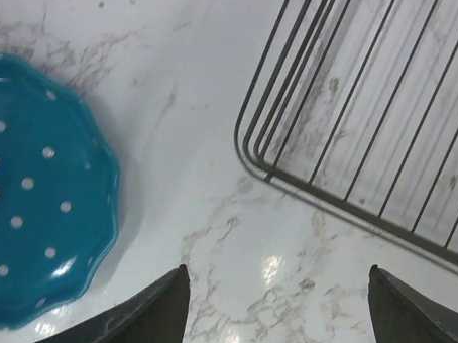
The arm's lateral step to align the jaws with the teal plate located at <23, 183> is 19 cm left.
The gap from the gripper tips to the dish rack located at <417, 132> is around 23 cm.
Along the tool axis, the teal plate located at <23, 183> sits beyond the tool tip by 13 cm.
